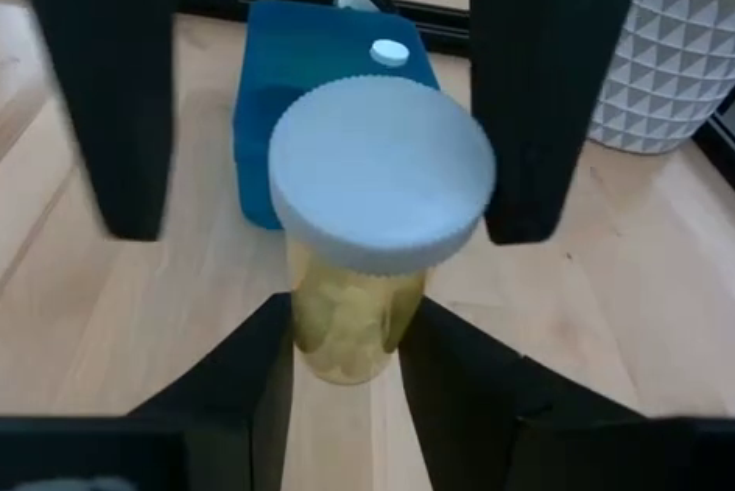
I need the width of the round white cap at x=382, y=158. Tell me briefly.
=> Somewhere near 25 mm.
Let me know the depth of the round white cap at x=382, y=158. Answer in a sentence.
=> It's about 58 mm away.
